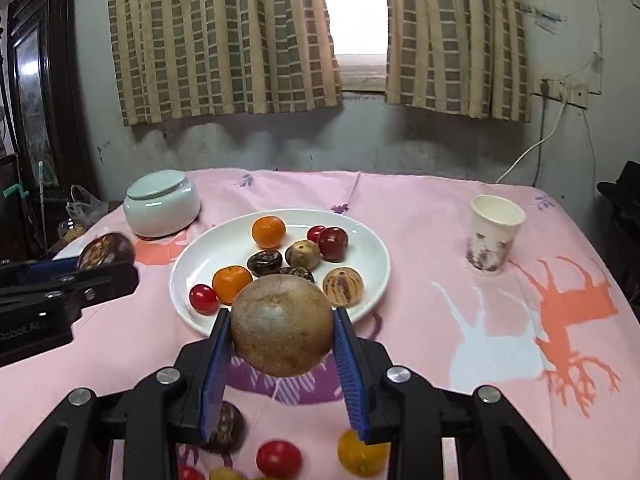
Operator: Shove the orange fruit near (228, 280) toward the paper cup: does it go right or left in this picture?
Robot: Right
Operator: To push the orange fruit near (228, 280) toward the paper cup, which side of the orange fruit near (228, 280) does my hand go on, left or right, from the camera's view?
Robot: Left
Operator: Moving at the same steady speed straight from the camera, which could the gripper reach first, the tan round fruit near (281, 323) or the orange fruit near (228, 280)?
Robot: The tan round fruit
